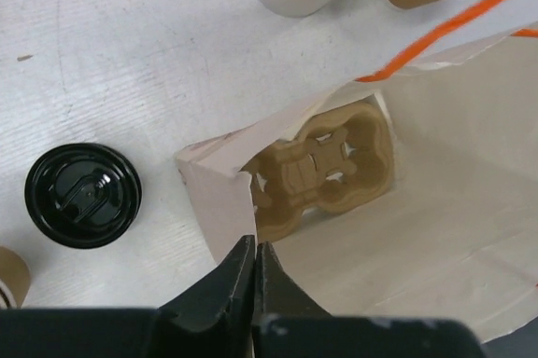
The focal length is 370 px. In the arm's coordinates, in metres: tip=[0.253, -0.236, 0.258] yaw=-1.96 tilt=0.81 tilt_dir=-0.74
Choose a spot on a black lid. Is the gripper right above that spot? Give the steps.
Black lid: pixel (82, 195)
Going straight down, the gripper lands at: (187, 189)
Gap right in the image ≈ -0.093 m
Gap up in the image ≈ 0.001 m
Image right, in the arm's axes = (cos(yaw), sin(yaw)) = (cos(-1.96), sin(-1.96)) = (-0.379, -0.925)
Image up, in the arm's axes = (-sin(yaw), cos(yaw)) = (0.925, -0.379)
Move = gap right × image right + gap up × image up = -0.093 × (-0.379, -0.925) + 0.001 × (0.925, -0.379) = (0.036, 0.086) m
New position = tip + move = (0.253, -0.236) + (0.036, 0.086) = (0.289, -0.150) m
Length of the move = √(0.036² + 0.086²) = 0.093 m
Lined up (within 0.02 m)? 0.093 ≥ 0.02, so no
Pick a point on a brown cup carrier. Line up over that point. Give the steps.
Brown cup carrier: pixel (336, 167)
Going straight down, the gripper lands at: (187, 189)
Gap right in the image ≈ 0.154 m
Gap up in the image ≈ 0.022 m
Image right, in the arm's axes = (cos(yaw), sin(yaw)) = (cos(-1.96), sin(-1.96)) = (-0.379, -0.925)
Image up, in the arm's axes = (-sin(yaw), cos(yaw)) = (0.925, -0.379)
Move = gap right × image right + gap up × image up = 0.154 × (-0.379, -0.925) + 0.022 × (0.925, -0.379) = (-0.038, -0.151) m
New position = tip + move = (0.253, -0.236) + (-0.038, -0.151) = (0.215, -0.387) m
Length of the move = √((-0.038)² + (-0.151)²) = 0.156 m
Lined up to begin with (within 0.02 m)? 0.156 ≥ 0.02, so no
